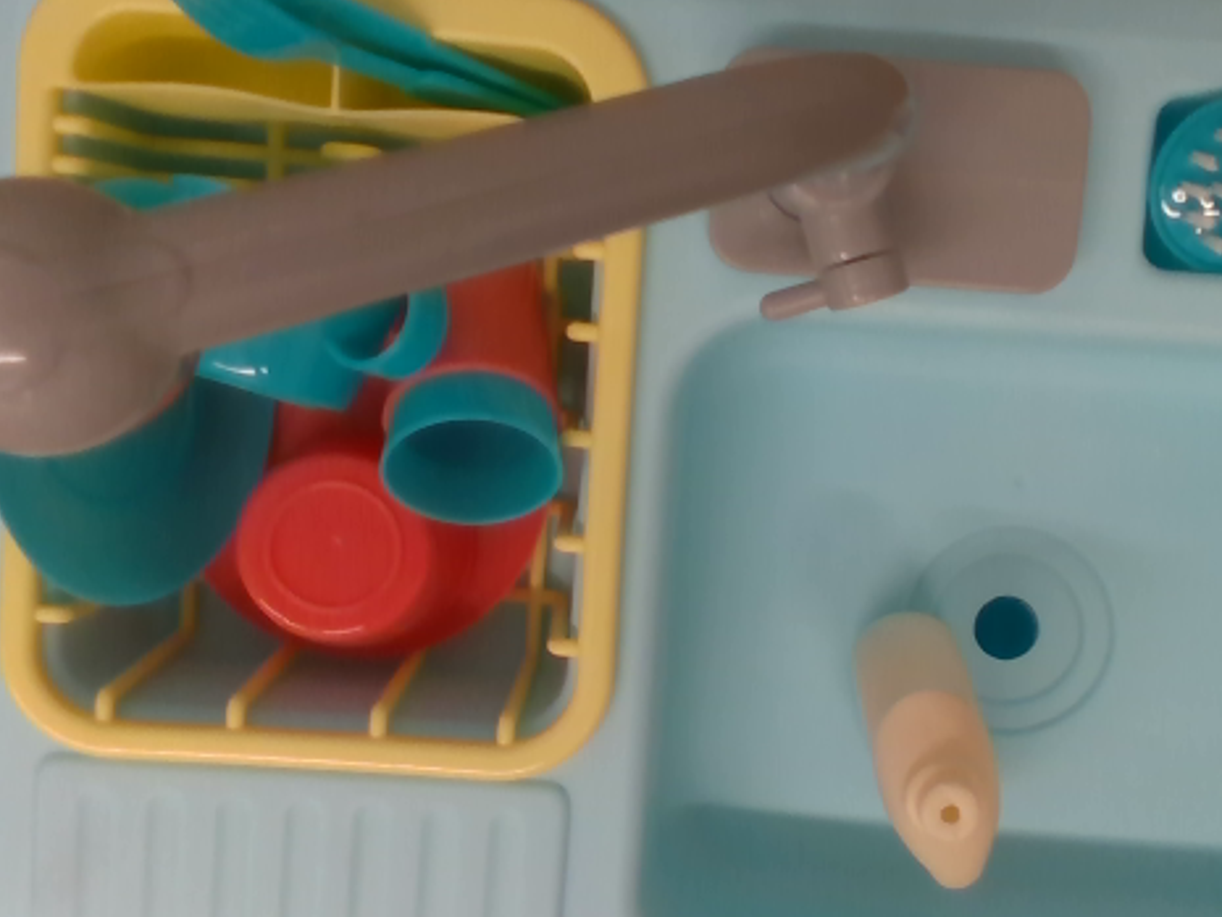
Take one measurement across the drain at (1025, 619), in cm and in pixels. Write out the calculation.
True size ≈ 5.5 cm
Opposite edges: (978, 537), (1075, 705)
Size in the image = sqrt((1075 - 978)^2 + (705 - 537)^2) = 194 px
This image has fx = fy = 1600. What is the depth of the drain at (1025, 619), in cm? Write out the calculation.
Depth = focal length * true size / size in the image = 1600 * 5.5 / 194 = 45.4 cm
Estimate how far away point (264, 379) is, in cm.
36.5
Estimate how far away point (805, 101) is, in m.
0.230
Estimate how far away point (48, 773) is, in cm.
38.3
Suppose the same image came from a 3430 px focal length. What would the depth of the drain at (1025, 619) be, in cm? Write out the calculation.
Depth = focal length * true size / size in the image = 3430 * 5.5 / 194 = 97.2 cm
